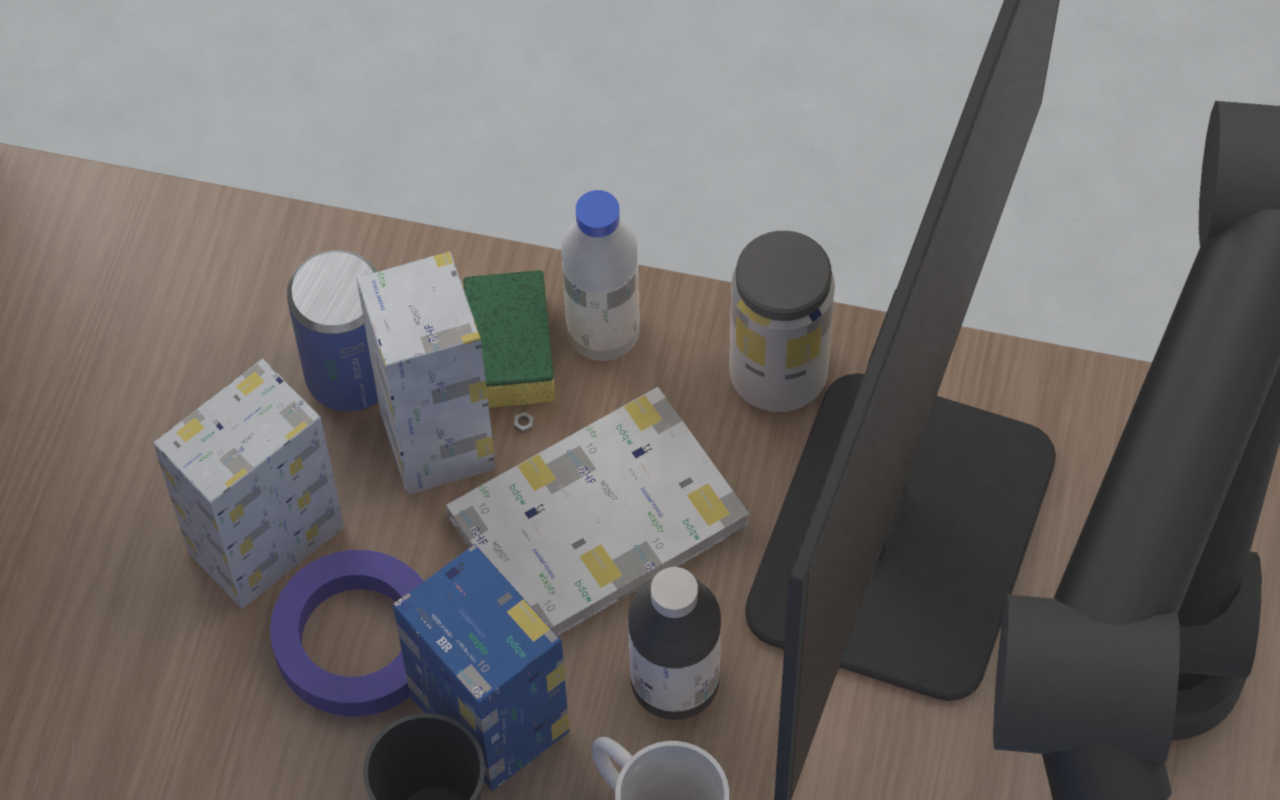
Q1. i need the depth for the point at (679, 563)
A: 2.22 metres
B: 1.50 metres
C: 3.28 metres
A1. A

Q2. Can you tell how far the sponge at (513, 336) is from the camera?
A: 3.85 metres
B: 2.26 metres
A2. B

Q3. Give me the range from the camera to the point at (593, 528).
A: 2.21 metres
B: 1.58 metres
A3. A

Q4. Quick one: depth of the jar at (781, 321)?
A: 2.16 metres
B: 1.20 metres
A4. A

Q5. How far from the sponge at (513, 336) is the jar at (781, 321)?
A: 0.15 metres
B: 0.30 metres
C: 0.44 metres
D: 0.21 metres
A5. D

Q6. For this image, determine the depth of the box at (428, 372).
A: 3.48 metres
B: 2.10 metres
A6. B

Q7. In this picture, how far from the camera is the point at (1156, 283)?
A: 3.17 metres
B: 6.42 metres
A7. A

